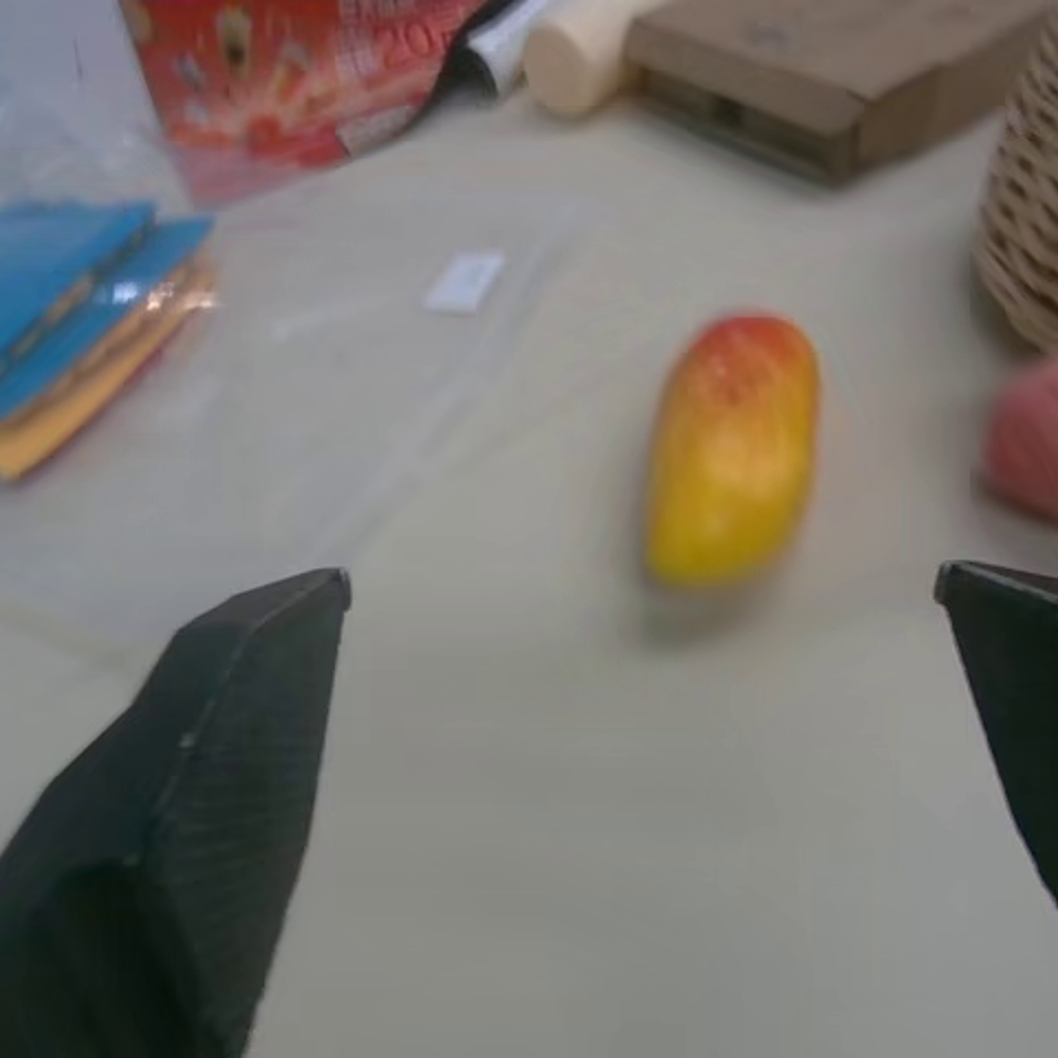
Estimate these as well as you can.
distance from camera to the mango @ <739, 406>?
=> 10.7 inches
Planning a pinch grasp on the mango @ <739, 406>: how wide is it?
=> 1.9 inches
